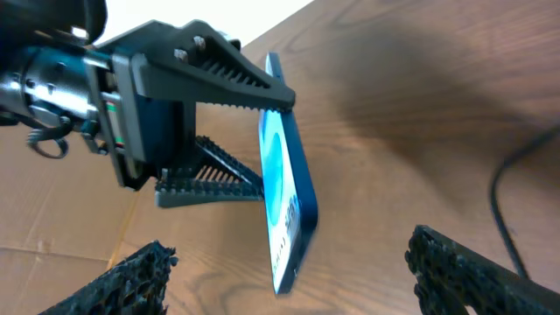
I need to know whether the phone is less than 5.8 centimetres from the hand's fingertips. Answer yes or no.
yes
